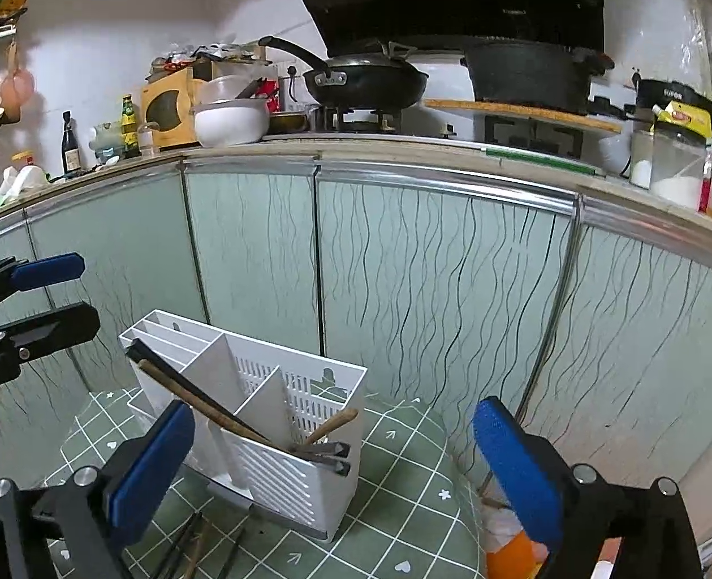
Q1. Which is closer to the camera if you compare the surface at 566,74 and the green checked tablecloth located at 391,558?
A1. green checked tablecloth located at 391,558

Q2. What distance separates the surface at 165,527 from the camera? Use m.
A2. 0.268

Q3. Estimate the camera's range to the surface at 495,339. Use m.
A3. 0.542

Q4. If I'm looking through this camera, how far away is the surface at 74,328? Use m.
A4. 0.113

Q5. what depth is the surface at 244,289 at
Use m.
A5. 0.858

Q6. Please tell me the depth of the surface at 190,72 as seen from the camera. Use m.
A6. 0.896

Q7. What's the depth to the surface at 612,265? Use m.
A7. 0.382

